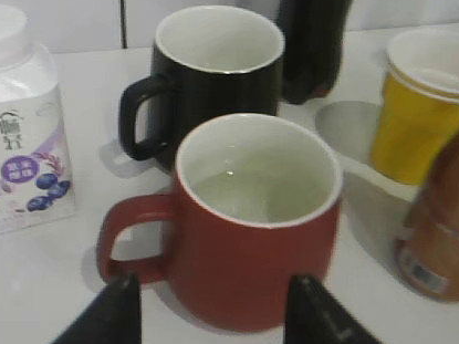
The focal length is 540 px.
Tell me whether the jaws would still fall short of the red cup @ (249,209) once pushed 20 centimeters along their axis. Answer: No.
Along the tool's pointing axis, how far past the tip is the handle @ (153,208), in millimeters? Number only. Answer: 124
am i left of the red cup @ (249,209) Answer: Yes.
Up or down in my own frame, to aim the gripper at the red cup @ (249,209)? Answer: down
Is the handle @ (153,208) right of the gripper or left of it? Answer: left
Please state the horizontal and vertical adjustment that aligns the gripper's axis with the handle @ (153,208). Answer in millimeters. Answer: 24 to the left, then 33 down
